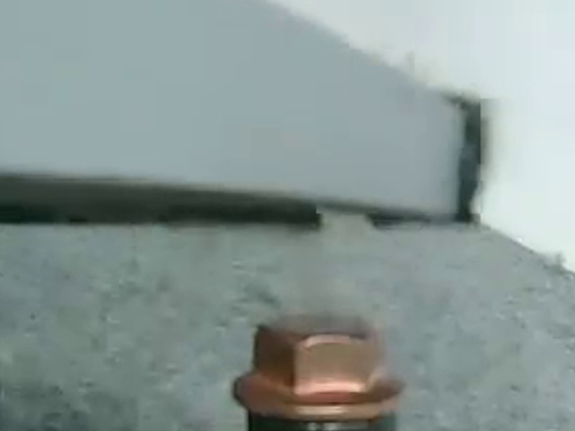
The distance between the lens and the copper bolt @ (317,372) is 104 millimetres.
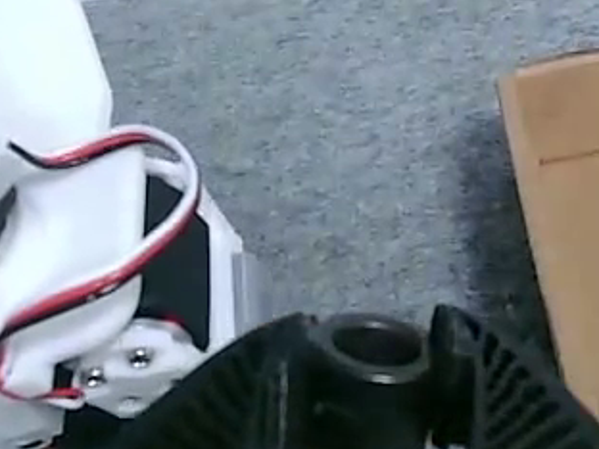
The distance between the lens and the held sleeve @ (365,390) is 114 millimetres.
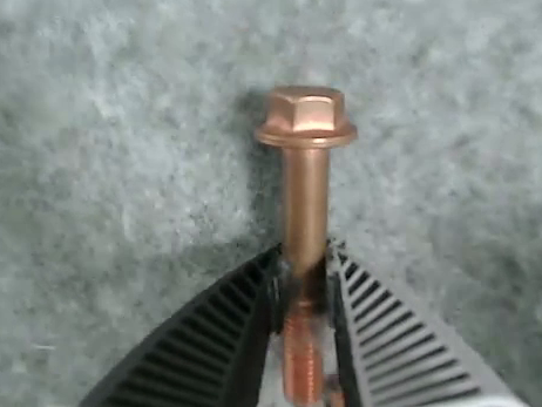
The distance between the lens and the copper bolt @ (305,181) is 106 millimetres.
